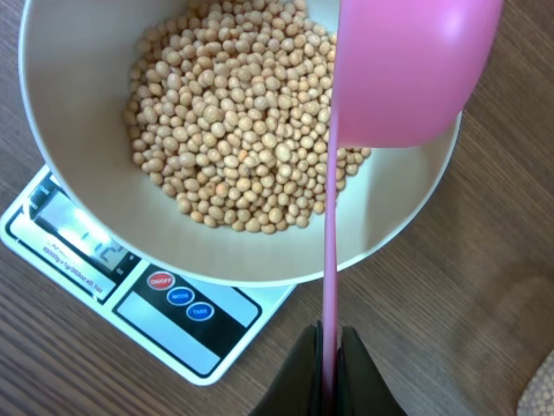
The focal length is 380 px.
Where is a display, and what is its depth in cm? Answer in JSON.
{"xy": [70, 223], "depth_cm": 20.6}
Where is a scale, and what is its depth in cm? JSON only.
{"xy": [193, 319], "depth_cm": 21.5}
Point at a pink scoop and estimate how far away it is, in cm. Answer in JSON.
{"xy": [414, 42], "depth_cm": 9.7}
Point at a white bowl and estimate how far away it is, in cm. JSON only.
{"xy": [81, 35], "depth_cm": 15.1}
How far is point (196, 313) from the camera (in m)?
0.215
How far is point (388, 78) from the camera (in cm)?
10.3
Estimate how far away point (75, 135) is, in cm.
14.6
